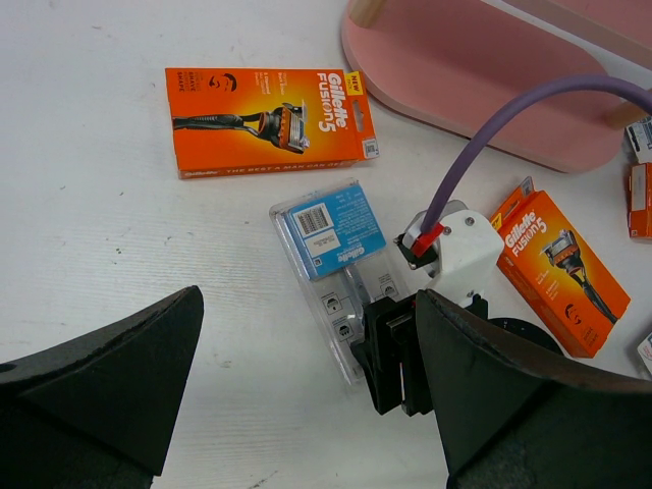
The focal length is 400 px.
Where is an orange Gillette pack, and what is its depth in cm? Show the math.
Location: (551, 265)
Edge pixels: (502, 205), (607, 335)
Apparent span = √((607 - 502)² + (335 - 205)²) = 167 px
Actual span ≈ 19.3 cm
Depth = focal length · actual span / apparent span = 400 · 19.3 / 167 = 46.2 cm
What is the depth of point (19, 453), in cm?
6.3
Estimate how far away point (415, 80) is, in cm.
43.2
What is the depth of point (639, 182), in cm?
51.9
